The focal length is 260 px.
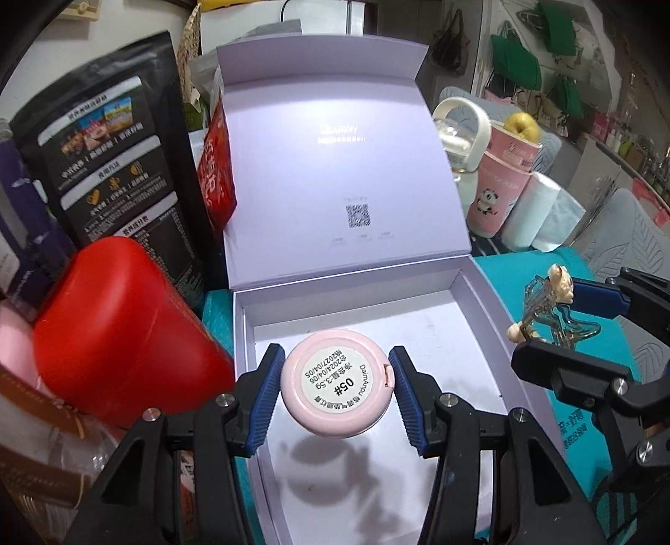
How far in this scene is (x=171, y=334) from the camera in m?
0.112

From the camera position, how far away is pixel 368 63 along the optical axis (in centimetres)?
20.6

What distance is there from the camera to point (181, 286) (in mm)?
198

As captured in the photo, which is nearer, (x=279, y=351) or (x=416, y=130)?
(x=279, y=351)

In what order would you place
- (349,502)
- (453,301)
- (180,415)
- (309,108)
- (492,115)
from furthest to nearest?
(492,115) > (453,301) > (309,108) > (349,502) > (180,415)

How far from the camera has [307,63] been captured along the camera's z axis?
0.196 m

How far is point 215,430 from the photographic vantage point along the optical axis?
6.0 centimetres

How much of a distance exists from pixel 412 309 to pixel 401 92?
0.245m

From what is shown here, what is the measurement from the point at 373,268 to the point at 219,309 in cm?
16.1

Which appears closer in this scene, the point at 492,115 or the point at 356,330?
the point at 356,330

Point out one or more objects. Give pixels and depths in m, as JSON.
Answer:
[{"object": "open lilac box", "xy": [482, 302], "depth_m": 0.217}, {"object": "pink compact", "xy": [337, 384], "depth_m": 0.098}]

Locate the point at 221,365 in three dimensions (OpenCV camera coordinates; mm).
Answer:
(-80, 58, 164)

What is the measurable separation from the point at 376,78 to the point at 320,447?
371 millimetres

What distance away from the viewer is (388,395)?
0.316 ft

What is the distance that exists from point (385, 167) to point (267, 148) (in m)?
0.108

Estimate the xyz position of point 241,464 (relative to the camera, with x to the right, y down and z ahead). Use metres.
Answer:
(-0.074, 0.144, 0.158)

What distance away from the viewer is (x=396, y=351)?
109mm

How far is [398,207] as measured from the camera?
0.215 metres
